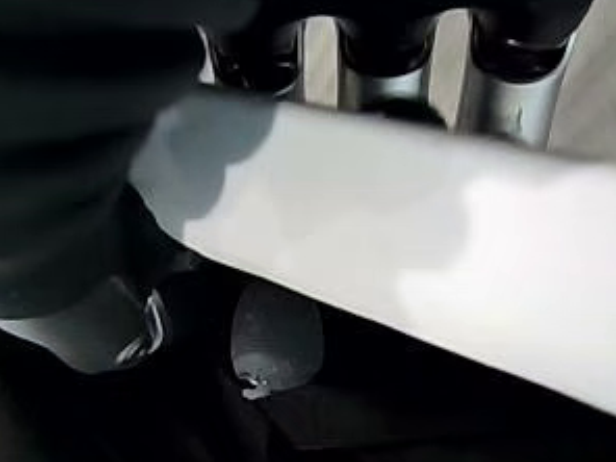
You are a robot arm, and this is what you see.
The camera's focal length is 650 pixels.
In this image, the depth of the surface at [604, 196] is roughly 7 centimetres.
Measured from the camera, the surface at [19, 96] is 7 centimetres away.
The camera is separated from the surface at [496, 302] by 8 centimetres.
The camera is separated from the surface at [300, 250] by 10 centimetres.
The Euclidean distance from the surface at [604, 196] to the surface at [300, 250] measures 4 centimetres.
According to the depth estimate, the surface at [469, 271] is 8 centimetres from the camera.
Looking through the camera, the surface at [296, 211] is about 10 centimetres away.
